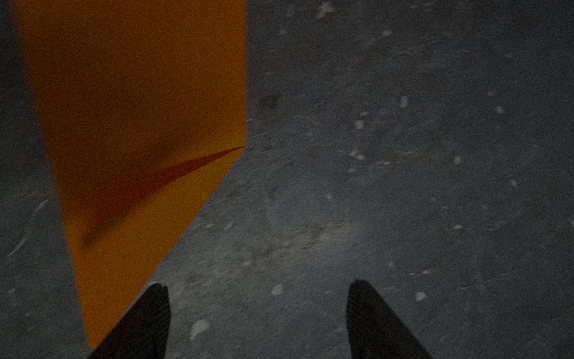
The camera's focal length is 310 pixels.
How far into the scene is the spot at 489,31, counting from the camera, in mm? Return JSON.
{"answer_mm": 225}
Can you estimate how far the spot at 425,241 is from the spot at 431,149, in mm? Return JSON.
{"answer_mm": 64}
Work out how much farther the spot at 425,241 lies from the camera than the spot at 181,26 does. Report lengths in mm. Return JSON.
{"answer_mm": 93}
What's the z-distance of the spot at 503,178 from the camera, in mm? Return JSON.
{"answer_mm": 256}
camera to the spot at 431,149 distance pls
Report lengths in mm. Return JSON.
{"answer_mm": 228}
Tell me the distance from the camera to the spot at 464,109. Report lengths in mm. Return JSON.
{"answer_mm": 231}
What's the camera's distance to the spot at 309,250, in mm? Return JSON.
{"answer_mm": 211}
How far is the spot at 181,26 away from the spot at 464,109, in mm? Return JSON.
{"answer_mm": 203}
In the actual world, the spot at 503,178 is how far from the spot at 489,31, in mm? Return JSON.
{"answer_mm": 105}
